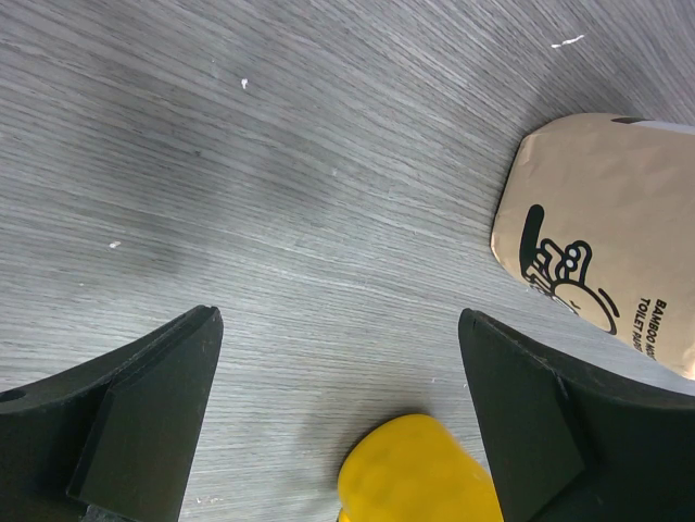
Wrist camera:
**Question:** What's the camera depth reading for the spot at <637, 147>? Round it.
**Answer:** around 18 cm

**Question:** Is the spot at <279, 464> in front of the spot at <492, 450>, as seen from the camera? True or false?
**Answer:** false

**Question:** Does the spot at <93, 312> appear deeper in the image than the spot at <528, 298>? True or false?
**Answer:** false

